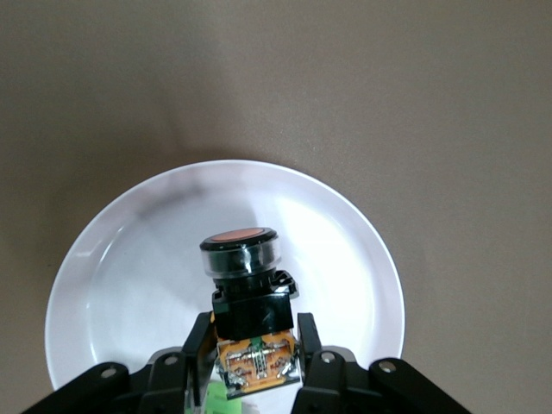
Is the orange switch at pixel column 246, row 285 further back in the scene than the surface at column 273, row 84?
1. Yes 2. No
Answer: 2. No
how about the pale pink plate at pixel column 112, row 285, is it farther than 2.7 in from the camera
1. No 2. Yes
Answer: 2. Yes
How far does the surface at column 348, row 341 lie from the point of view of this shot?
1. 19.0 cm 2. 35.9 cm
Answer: 1. 19.0 cm
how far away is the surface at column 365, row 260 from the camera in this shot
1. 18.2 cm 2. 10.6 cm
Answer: 1. 18.2 cm
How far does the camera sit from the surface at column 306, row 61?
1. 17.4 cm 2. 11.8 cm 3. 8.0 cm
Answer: 1. 17.4 cm
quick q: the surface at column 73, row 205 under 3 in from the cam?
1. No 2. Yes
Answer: 1. No
